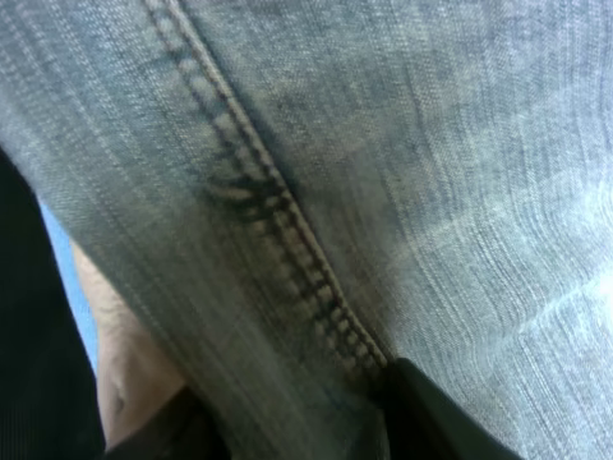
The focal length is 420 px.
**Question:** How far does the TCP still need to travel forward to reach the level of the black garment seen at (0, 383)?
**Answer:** 13 mm

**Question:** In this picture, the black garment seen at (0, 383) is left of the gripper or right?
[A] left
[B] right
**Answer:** A

